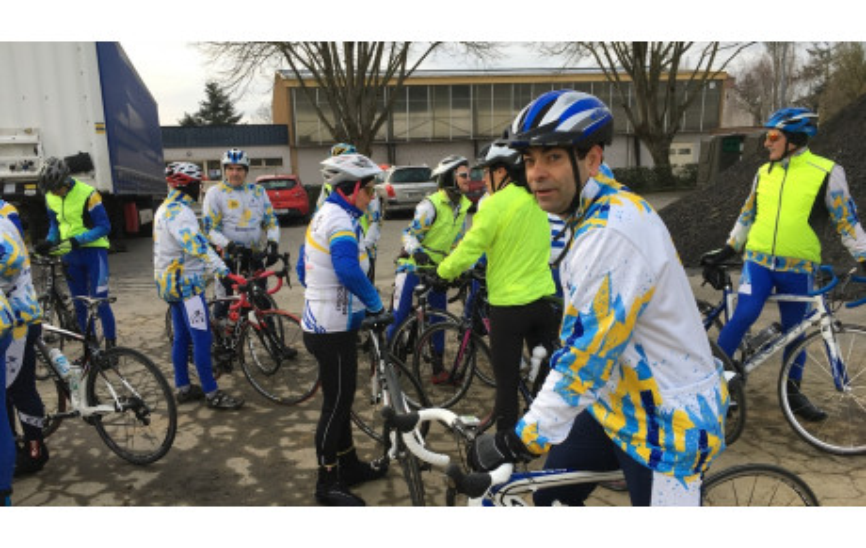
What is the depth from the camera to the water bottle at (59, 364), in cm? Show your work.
Edges: (49, 351), (69, 373)
Physical span across the line of sight: about 19.8 cm
Apparent span = sqrt((69 - 49)^2 + (373 - 351)^2) = 30 px
Focal length: about 570 px
Depth = focal length * physical span / apparent span = 570 * 19.8 / 30 = 376.2 cm
